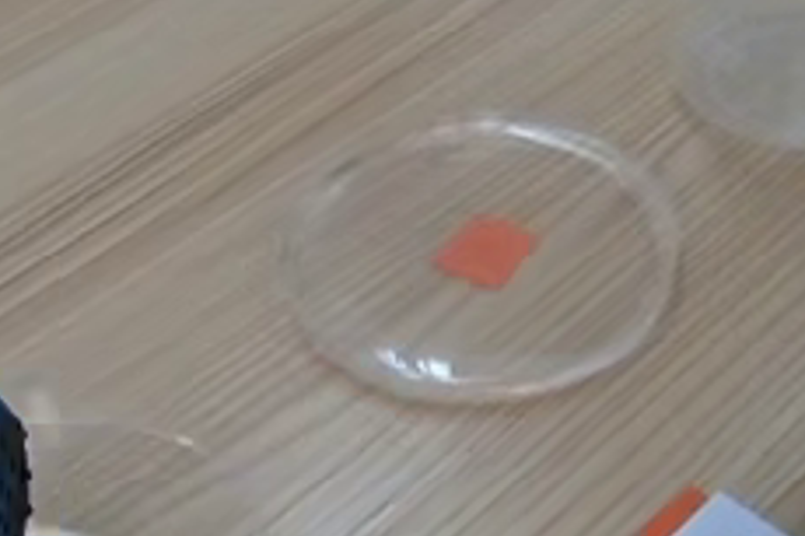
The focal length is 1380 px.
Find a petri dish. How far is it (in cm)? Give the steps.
Position in the image: (484, 257)
Opposite edges: (281, 259), (677, 259)
Size in pixels = 677 - 281 = 396 px
Actual size ≈ 9.2 cm
Depth = focal length * actual size / size in pixels = 1380 * 9.2 / 396 = 32.1 cm
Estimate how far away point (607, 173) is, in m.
0.338
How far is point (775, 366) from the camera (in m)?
0.293
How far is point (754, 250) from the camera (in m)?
0.317
